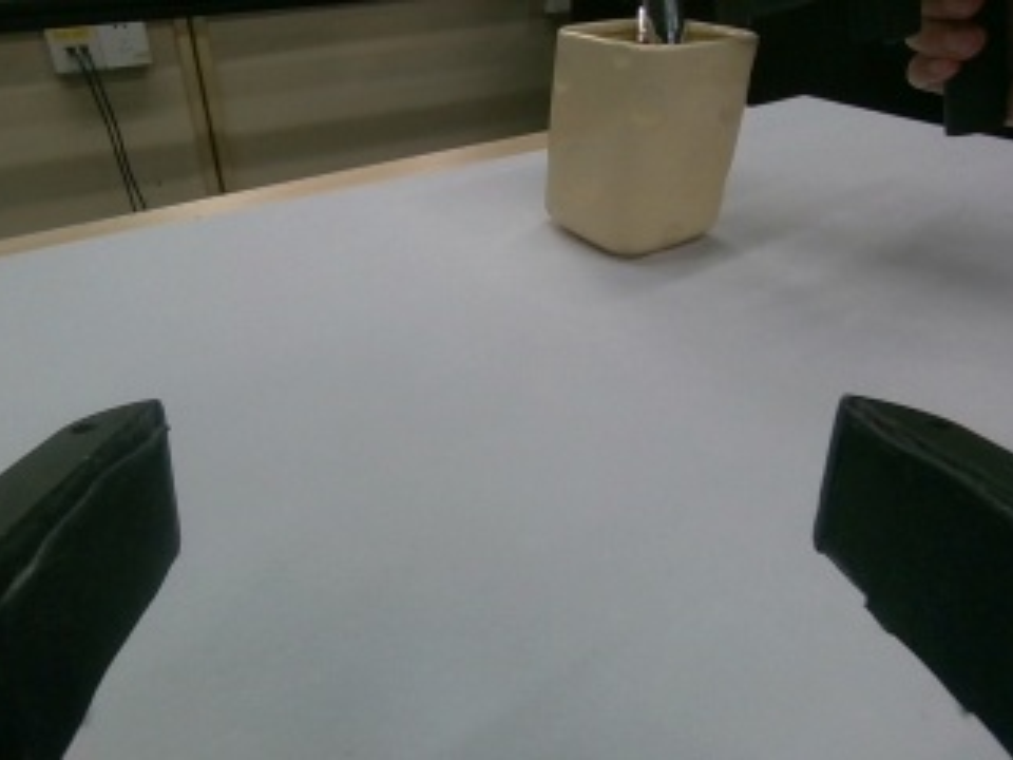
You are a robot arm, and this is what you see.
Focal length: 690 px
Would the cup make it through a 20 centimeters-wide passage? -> Yes
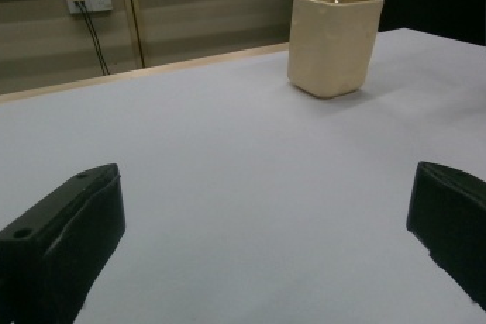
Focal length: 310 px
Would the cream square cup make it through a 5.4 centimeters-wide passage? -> No
